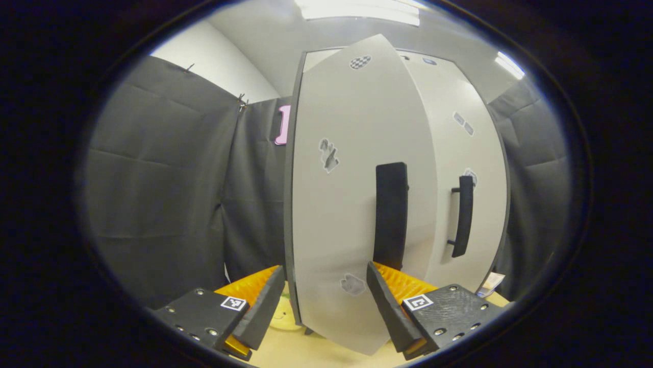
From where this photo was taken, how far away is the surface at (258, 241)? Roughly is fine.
893 millimetres

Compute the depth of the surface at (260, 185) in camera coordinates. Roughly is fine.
927 millimetres

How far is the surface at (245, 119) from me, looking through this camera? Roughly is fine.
1056 millimetres

